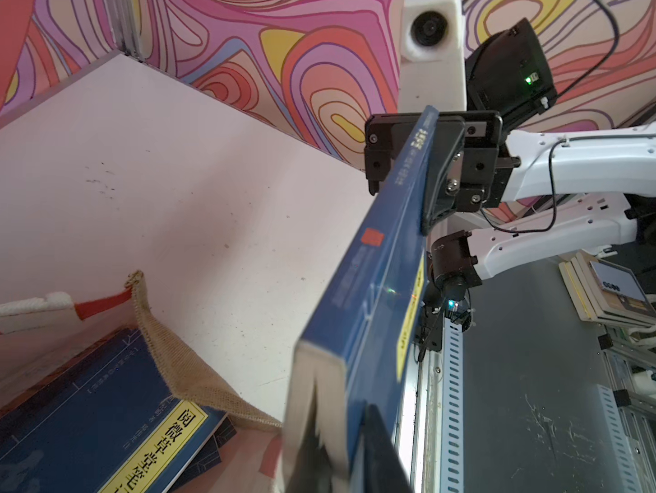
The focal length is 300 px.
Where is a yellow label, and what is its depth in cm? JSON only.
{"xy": [164, 443], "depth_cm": 27.3}
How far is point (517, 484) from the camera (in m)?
0.469
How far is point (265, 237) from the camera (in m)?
0.537
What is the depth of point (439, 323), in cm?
56.0
